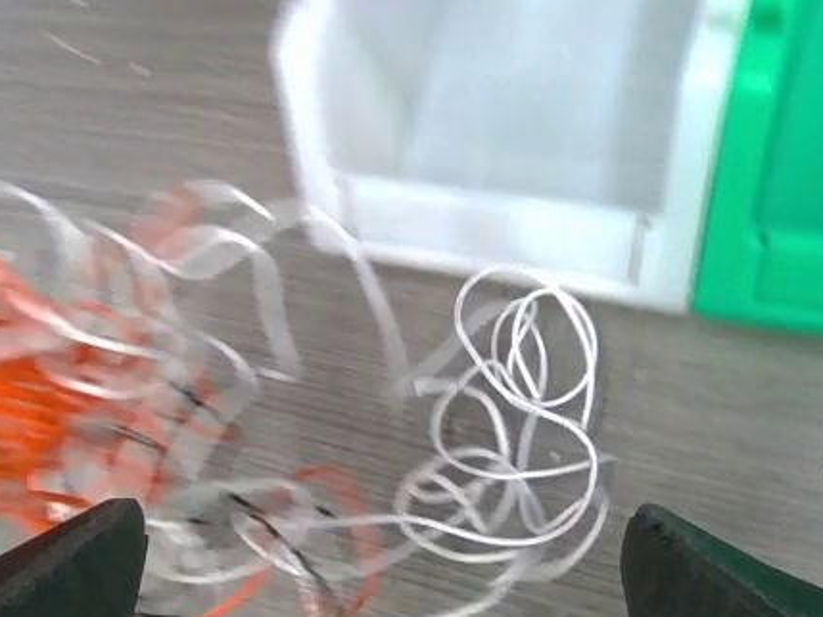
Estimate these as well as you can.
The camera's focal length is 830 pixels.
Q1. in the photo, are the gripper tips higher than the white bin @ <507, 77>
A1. No.

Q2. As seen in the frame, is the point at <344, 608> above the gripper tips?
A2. No.

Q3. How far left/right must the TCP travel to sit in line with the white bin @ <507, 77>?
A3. The side offset from the fingertips to the white bin @ <507, 77> works out to 0.044 m right.

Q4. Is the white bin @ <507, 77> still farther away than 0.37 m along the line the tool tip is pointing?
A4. No

